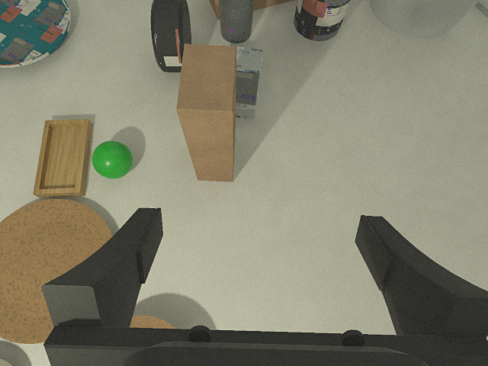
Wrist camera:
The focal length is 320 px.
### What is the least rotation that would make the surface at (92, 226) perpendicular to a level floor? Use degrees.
69 degrees

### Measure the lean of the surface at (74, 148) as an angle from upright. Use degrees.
90 degrees

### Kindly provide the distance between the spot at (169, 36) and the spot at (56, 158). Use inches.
8 inches

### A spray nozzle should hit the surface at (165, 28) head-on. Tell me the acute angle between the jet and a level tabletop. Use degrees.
56 degrees

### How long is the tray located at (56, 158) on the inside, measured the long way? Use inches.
3 inches

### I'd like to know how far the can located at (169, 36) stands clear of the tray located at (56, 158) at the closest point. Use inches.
4 inches

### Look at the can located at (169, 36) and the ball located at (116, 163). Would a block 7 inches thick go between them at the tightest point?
No

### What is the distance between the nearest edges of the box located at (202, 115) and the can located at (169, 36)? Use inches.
3 inches

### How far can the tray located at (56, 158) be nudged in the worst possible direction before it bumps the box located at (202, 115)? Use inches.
5 inches

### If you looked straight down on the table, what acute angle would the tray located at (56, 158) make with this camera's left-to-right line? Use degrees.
87 degrees

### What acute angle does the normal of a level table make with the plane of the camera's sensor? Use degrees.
71 degrees

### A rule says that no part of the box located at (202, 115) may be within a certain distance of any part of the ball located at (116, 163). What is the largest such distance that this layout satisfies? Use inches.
3 inches

